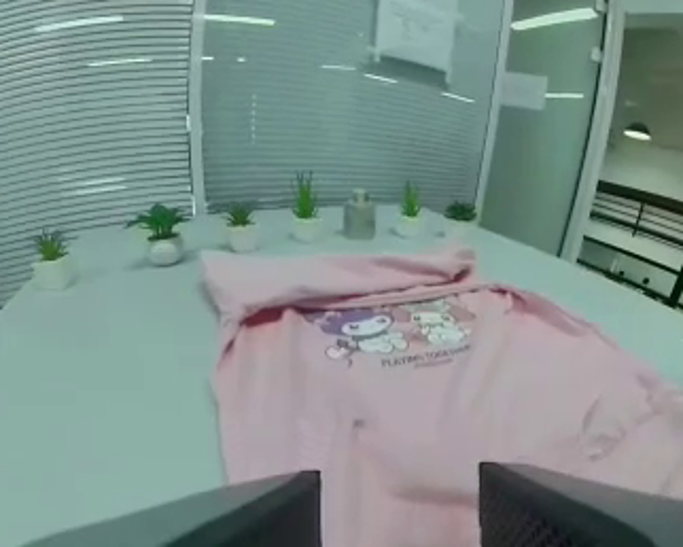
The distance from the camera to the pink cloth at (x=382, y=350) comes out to 0.285 metres.
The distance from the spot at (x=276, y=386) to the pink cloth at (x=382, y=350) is 0.105 metres.
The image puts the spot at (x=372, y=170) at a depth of 1.122 metres.
